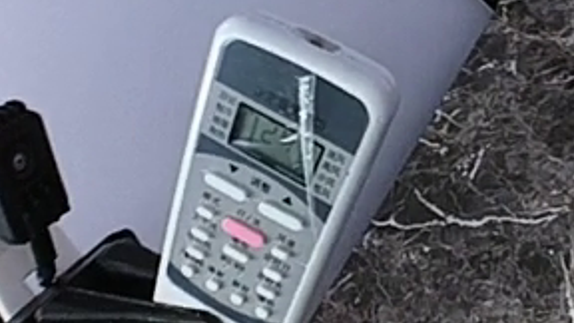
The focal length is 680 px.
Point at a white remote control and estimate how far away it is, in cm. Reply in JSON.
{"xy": [293, 112], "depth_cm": 18.4}
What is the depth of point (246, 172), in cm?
19.5
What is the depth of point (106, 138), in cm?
70.8
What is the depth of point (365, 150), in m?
0.182
